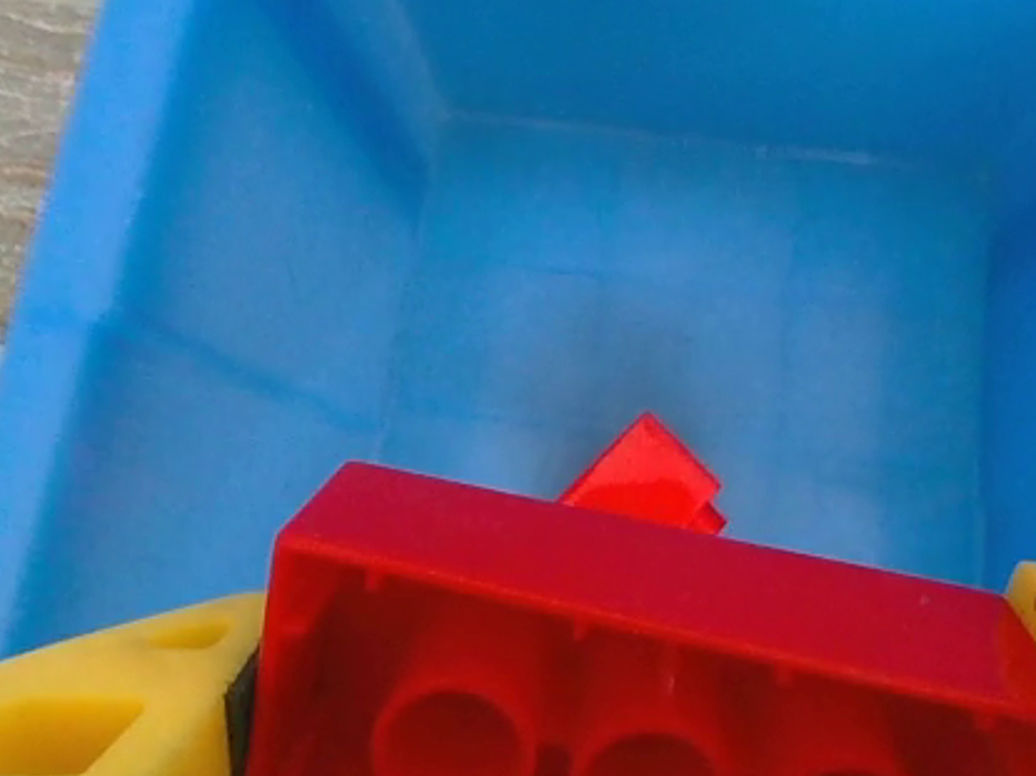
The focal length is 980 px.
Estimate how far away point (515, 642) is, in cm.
7.1
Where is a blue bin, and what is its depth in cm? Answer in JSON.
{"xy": [894, 101], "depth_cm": 19.8}
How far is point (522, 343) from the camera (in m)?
0.210
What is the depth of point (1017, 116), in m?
0.196
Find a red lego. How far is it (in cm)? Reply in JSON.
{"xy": [510, 684], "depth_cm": 6.7}
